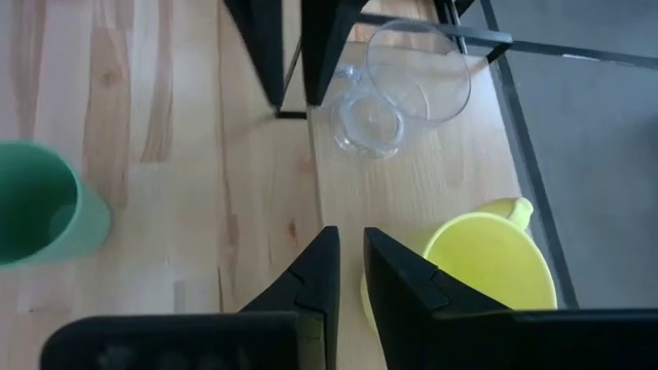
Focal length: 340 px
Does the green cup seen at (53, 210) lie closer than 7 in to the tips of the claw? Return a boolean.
false
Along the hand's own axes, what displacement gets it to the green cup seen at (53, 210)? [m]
left: 0.276 m, down: 0.081 m and forward: 0.195 m
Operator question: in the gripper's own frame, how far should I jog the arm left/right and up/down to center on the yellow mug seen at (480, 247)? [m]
right: 0.079 m and down: 0.048 m
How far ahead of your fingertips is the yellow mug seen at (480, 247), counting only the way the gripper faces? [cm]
approximately 7.4 cm
